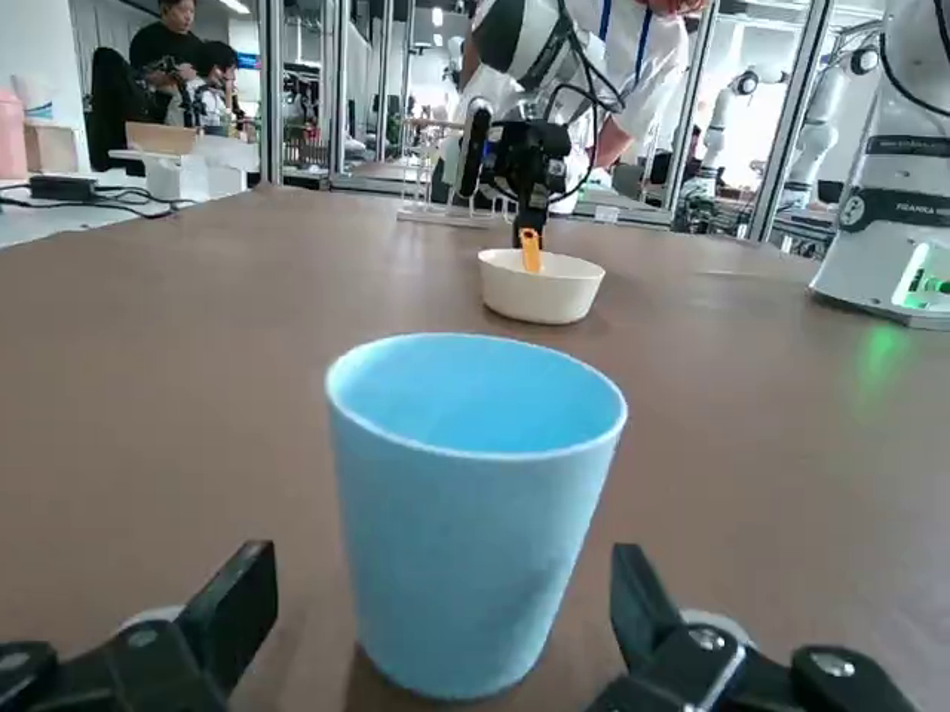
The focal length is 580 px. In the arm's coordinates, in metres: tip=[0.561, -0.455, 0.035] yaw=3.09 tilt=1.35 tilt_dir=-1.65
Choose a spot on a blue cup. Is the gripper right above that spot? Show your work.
Blue cup: pixel (477, 441)
Where the gripper would land: (436, 659)
Offset right in the image ~ 0.006 m
Offset up in the image ~ 0.035 m
Image right, in the arm's axes = (cos(yaw), sin(yaw)) = (cos(3.09), sin(3.09)) = (-0.999, 0.052)
Image up, in the arm's axes = (-sin(yaw), cos(yaw)) = (-0.052, -0.999)
Move = offset right * image right + offset up * image up = 0.006 * (-0.999, 0.052) + 0.035 * (-0.052, -0.999) = (-0.008, -0.035) m
Target = tip + move = (0.561, -0.455) + (-0.008, -0.035) = (0.553, -0.490) m
Distance to move = sqrt((-0.008)**2 + (-0.035)**2) = 0.036 m
Lined up (within 0.02 m)? 0.036 >= 0.02, so no
